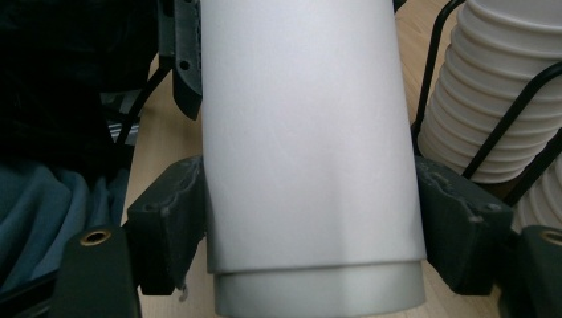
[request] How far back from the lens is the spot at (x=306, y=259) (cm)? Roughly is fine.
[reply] 7cm.
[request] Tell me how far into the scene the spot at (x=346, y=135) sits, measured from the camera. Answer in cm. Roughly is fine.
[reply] 8cm.
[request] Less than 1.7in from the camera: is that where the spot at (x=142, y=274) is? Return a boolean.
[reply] False
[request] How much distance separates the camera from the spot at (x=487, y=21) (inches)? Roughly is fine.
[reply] 6in.
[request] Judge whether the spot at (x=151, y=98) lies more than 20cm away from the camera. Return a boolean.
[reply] True
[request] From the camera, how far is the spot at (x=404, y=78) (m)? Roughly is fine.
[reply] 0.35m.
